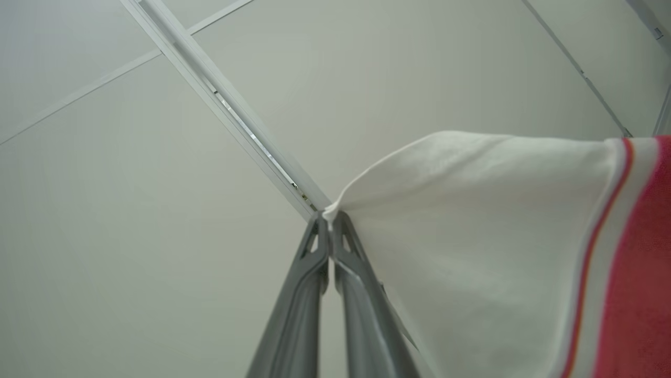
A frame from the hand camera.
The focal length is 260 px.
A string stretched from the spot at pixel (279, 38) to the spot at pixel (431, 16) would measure 0.475 m.
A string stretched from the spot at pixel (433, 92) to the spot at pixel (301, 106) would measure 0.386 m.
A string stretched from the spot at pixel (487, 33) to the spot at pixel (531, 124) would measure 0.328 m.
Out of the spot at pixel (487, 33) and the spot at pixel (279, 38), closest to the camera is the spot at pixel (279, 38).
